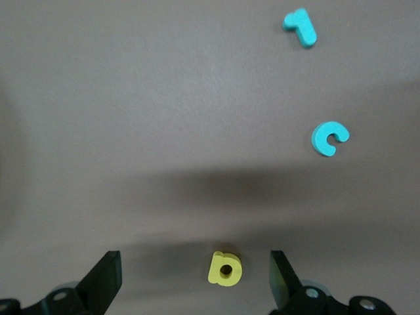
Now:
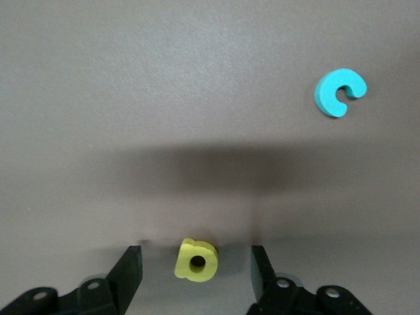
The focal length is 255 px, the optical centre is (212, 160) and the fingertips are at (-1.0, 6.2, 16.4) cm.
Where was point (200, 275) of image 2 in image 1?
[228, 280]
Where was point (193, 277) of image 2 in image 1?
[223, 283]
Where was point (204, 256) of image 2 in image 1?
[231, 265]
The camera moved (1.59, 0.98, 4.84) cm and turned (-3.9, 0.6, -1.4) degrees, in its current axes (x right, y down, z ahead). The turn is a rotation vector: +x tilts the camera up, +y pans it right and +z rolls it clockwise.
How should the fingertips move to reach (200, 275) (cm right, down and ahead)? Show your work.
In image 1: (228, 280)
Lens distortion: small
With the camera's turn undone = (228, 280) rotated by (3.9, -0.6, 1.4) degrees = (222, 260)
Disparity in x = 222 - 200 = 22 px
Pixels from centre = 222 - 212 = 10 px
Depth = (focal length * move right - pixels from centre * move ahead) / disparity = (255 * 1.59 - 10 * 4.84) / 22 = (405.45 - 48.4) / 22 = 357.05 / 22 = 16.2 cm
Right of the camera = (x - centre x) * depth / focal length = (200 - 212) * 16.2 / 255 = -0.8 cm
Down from the camera = (y - centre y) * depth / focal length = (275 - 160) * 16.2 / 255 = 7.3 cm
Offset = (right, down, depth) - fingertips = (-0.8, 7.3, 16.2) - (-1.0, 6.2, 16.4) = (0.2, 1.1, -0.2) cm
Between the fingers? maybe
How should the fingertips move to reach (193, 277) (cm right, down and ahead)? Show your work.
In image 1: (223, 283)
Lens distortion: small
With the camera's turn undone = (223, 283) rotated by (3.9, -0.6, 1.4) degrees = (217, 262)
Disparity in x = 217 - 193 = 24 px
Pixels from centre = 217 - 212 = 5 px
Depth = (focal length * move right - pixels from centre * move ahead) / disparity = (255 * 1.59 - 5 * 4.84) / 24 = (405.45 - 24.2) / 24 = 381.25 / 24 = 15.9 cm
Right of the camera = (x - centre x) * depth / focal length = (193 - 212) * 15.9 / 255 = -1.2 cm
Down from the camera = (y - centre y) * depth / focal length = (277 - 160) * 15.9 / 255 = 7.3 cm
Offset = (right, down, depth) - fingertips = (-1.2, 7.3, 15.9) - (-1.0, 6.2, 16.4) = (-0.2, 1.1, -0.5) cm
Between the fingers? maybe
